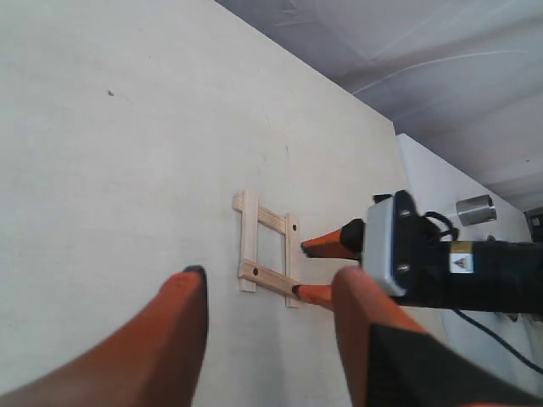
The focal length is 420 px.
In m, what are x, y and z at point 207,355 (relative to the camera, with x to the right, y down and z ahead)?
(-0.055, 0.151, 0.369)

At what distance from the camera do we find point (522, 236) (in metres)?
1.891

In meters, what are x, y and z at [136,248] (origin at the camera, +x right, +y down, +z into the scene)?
(-0.111, 0.053, 0.347)

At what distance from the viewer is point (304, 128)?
0.645 meters

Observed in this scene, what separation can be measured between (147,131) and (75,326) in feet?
0.598

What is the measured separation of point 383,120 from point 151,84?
25.97 inches

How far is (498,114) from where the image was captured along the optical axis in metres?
1.173

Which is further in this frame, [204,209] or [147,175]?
[204,209]

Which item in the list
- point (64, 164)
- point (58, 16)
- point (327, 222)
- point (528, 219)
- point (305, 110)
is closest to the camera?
point (64, 164)

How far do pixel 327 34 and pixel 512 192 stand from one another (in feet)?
4.701

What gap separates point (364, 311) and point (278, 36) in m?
0.773

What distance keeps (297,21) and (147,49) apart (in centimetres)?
41.4

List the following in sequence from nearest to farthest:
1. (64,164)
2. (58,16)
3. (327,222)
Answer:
(64,164) < (58,16) < (327,222)

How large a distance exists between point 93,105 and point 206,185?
0.132m

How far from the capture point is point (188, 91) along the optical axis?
46.2 cm

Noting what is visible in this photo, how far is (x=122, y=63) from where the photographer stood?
40.1 centimetres

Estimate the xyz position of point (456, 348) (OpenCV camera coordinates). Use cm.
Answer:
(36.8, 32.5, 83.3)

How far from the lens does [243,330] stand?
41.1 cm

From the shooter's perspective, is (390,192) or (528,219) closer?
(390,192)

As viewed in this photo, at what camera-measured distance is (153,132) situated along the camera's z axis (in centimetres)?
40.2

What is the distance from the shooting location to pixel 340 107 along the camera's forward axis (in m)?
0.784

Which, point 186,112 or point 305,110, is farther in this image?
point 305,110

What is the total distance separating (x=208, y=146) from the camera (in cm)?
45.7
